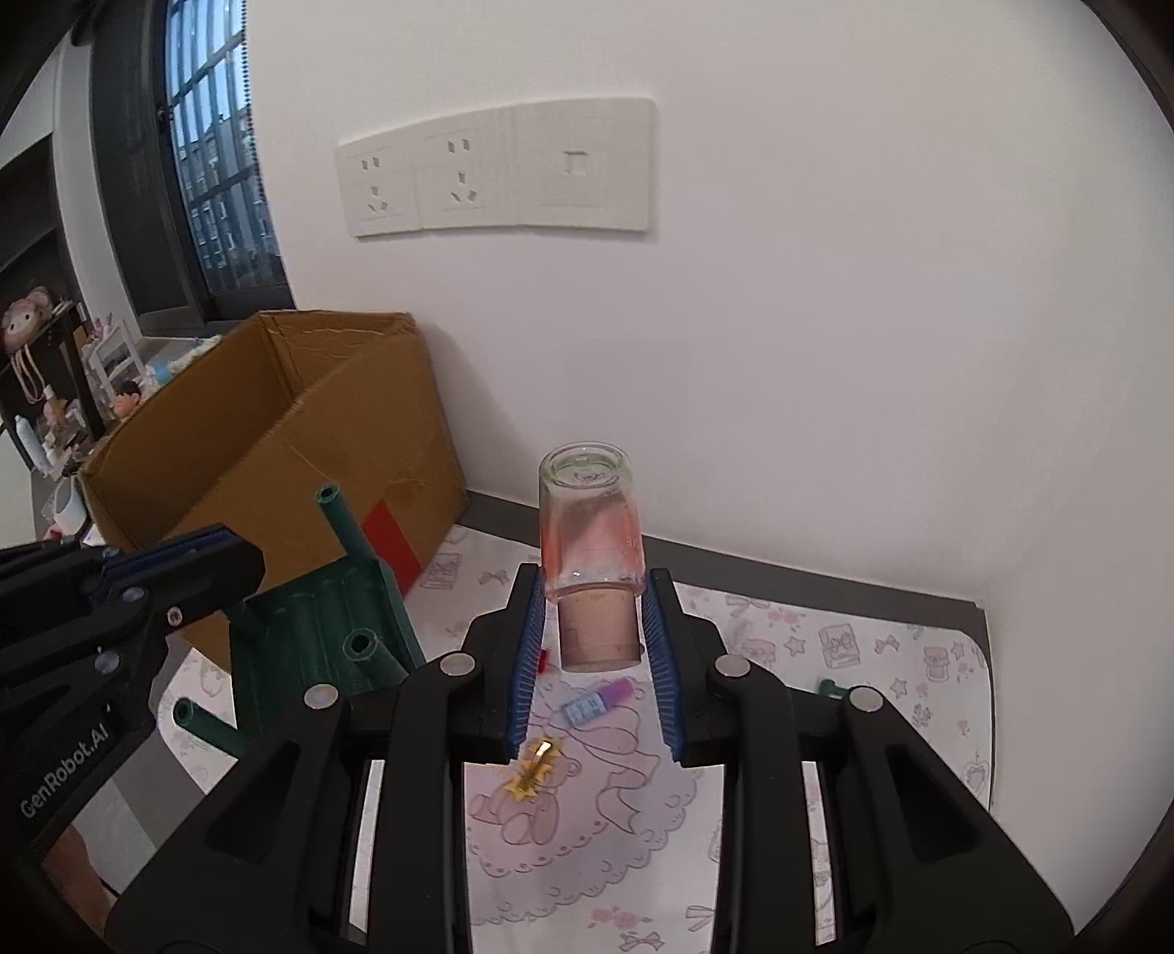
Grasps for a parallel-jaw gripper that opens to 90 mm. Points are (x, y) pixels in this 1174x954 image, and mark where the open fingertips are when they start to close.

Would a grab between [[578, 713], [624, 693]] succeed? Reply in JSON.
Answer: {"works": false, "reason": "too_narrow"}

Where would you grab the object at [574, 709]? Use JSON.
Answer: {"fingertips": [[589, 684], [613, 724]]}

